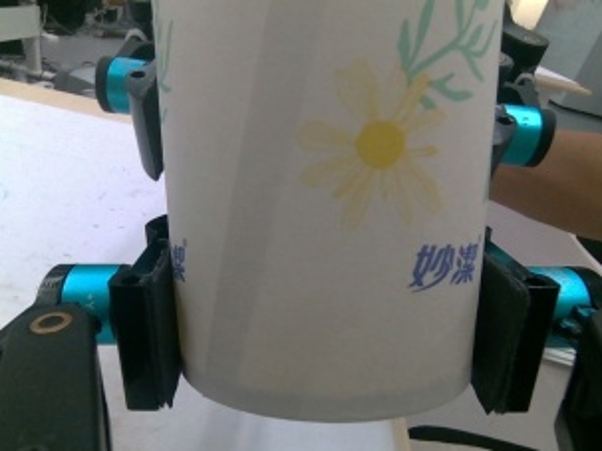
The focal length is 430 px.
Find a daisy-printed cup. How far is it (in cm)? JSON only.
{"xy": [328, 94], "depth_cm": 5.1}
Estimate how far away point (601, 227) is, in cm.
30.6
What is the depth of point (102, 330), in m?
0.073
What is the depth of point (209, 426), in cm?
21.8
